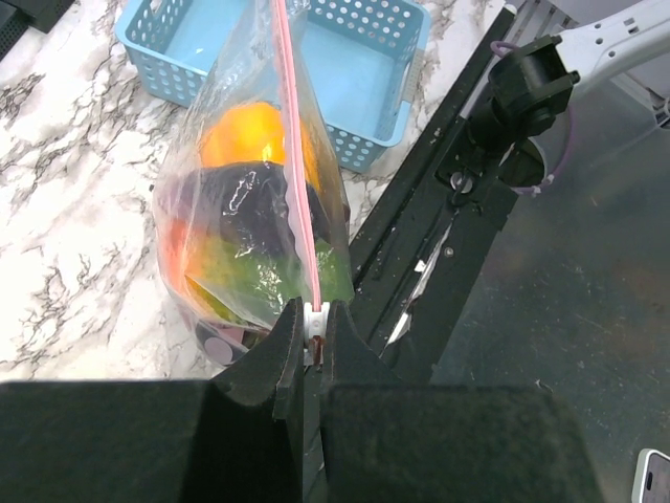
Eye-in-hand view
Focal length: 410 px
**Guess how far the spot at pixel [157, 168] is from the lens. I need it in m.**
0.441 m.

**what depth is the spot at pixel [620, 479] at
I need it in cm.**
48.2 cm.

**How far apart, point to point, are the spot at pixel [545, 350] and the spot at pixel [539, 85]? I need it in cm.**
30.9 cm.

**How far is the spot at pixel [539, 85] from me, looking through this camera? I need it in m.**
0.426 m.

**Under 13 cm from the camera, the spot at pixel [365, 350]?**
Yep.

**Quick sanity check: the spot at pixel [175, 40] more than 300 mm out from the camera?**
Yep.

